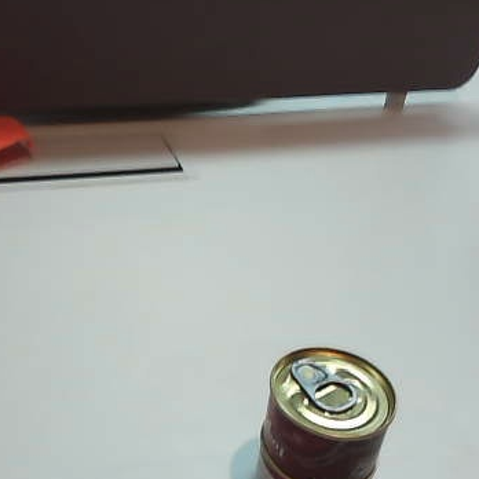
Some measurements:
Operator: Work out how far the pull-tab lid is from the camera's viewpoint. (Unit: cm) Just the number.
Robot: 26.4
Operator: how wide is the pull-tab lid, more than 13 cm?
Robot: no
